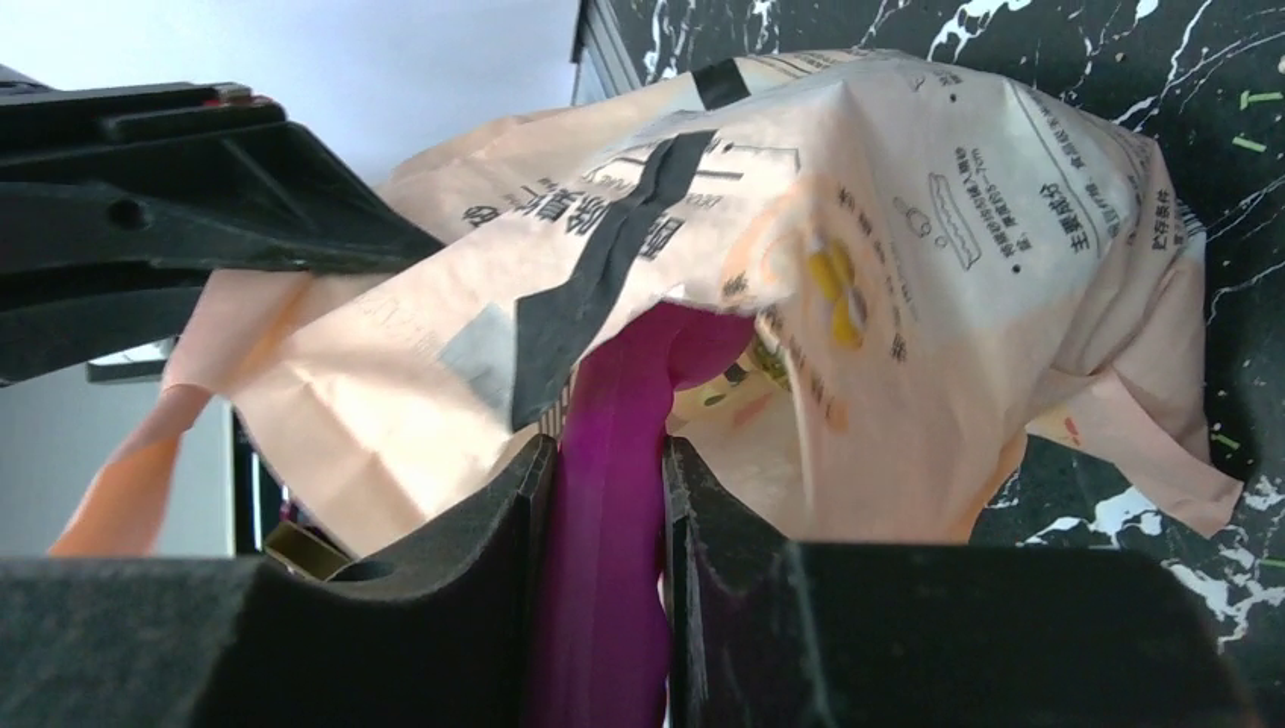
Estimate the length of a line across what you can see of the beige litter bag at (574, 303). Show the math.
True size ≈ 27.5 cm
Edge pixels: (197, 311), (1201, 290)
Apparent size = √((1201 − 197)² + (311 − 290)²) = 1004 px
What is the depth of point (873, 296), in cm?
13.3
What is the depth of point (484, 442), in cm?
13.3
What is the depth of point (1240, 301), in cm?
19.1
